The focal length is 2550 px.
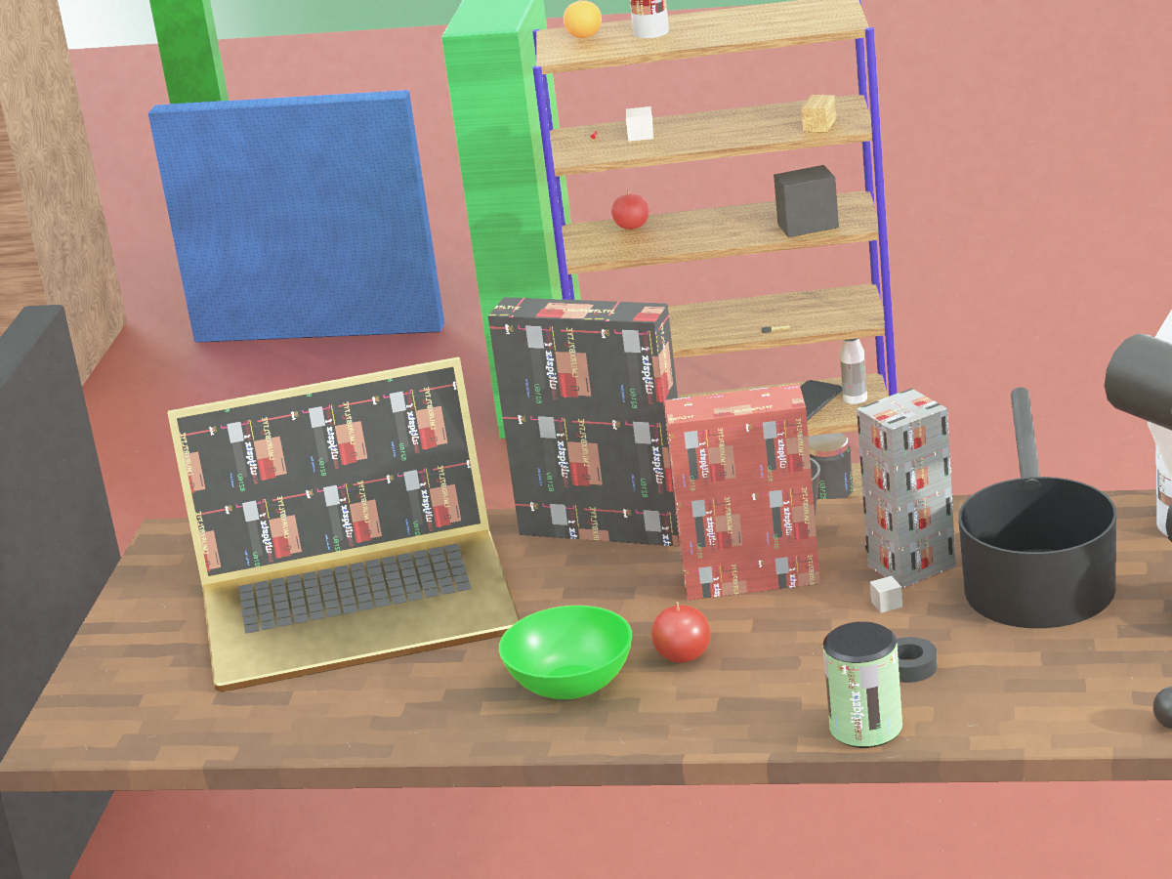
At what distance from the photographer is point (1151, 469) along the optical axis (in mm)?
4607

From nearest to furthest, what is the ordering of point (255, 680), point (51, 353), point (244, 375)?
point (255, 680)
point (51, 353)
point (244, 375)

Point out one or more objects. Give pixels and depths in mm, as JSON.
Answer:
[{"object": "box", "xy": [587, 417], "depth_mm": 2944}]

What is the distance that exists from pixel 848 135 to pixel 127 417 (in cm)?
180.5

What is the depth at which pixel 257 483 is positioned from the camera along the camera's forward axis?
9.833 feet

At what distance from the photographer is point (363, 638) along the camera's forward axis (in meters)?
2.862

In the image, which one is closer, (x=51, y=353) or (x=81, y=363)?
(x=51, y=353)

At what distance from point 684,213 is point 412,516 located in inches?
61.85

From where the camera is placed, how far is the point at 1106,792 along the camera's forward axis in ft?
12.350

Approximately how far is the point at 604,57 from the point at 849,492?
954 millimetres

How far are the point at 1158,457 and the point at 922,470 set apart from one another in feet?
0.915

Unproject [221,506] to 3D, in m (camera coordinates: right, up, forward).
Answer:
(-0.429, -0.079, 2.996)

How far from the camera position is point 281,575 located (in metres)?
3.010

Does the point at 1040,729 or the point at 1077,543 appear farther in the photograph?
the point at 1077,543

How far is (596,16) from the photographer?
13.910 feet

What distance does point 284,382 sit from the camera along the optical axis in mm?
5351

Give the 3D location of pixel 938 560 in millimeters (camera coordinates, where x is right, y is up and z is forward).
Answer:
(395, -135, 2858)

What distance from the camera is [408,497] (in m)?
3.029
